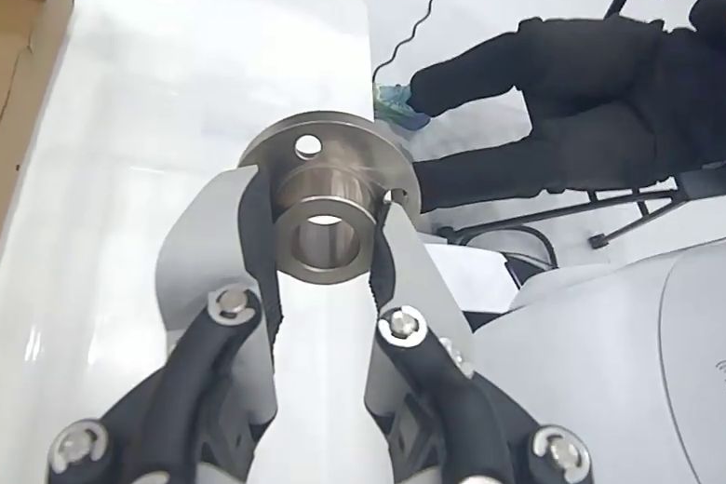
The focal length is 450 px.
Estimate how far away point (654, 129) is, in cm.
94.5
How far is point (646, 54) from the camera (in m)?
0.982
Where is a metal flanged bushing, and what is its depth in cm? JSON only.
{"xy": [332, 169], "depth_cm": 12.2}
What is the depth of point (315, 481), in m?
0.315
